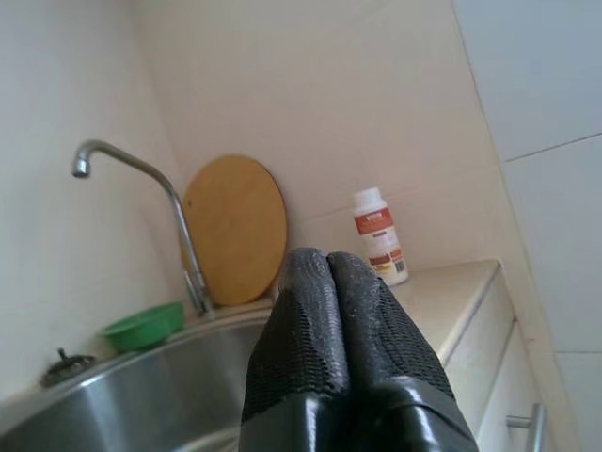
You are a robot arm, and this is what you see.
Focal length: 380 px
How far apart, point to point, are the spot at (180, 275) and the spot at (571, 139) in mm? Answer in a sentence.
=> Going straight from the spot at (180, 275) to the spot at (571, 139) covers 685 millimeters.
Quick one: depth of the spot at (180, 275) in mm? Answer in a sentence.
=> The spot at (180, 275) has a depth from the camera of 778 millimeters.
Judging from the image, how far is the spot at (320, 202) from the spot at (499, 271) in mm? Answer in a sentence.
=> Measured in 3D, the distance from the spot at (320, 202) to the spot at (499, 271) is 284 millimeters.
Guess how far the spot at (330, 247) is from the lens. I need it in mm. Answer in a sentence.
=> The spot at (330, 247) is at a depth of 633 millimeters.
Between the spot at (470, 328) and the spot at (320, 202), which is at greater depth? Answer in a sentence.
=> Depth comparison of the spot at (470, 328) and the spot at (320, 202): the farther is the spot at (320, 202).
